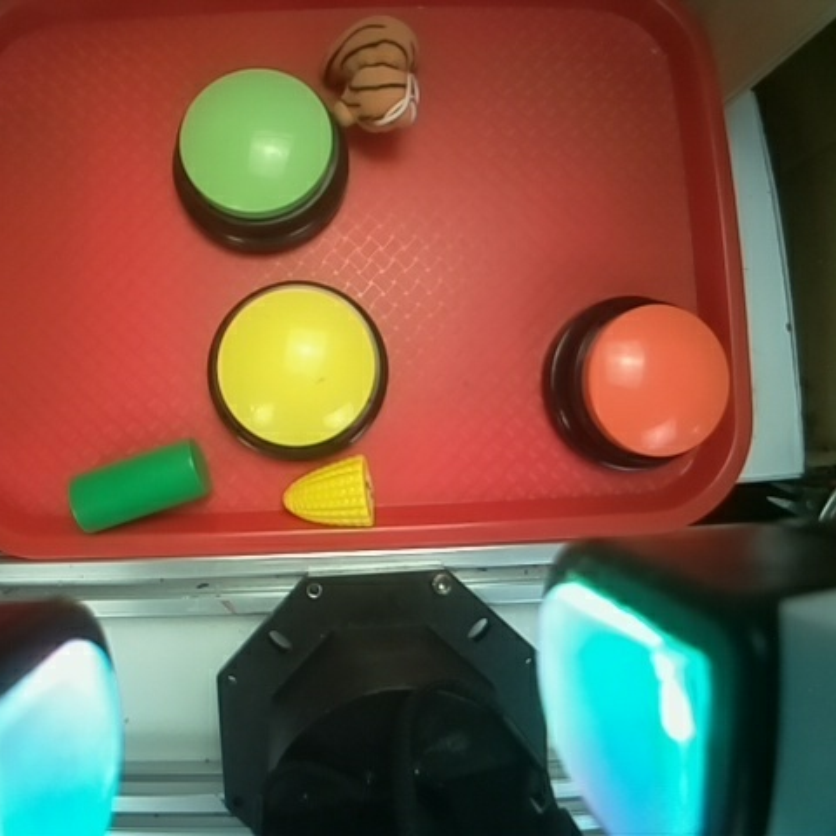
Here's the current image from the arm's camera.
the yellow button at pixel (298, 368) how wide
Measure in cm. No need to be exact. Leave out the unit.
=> 8
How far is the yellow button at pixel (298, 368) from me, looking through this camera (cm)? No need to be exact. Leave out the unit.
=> 26
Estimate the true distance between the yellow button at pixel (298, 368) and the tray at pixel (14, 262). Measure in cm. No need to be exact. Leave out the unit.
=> 17
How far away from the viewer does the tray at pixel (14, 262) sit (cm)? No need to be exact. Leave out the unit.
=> 29
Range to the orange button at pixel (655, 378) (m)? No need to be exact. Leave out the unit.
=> 0.27
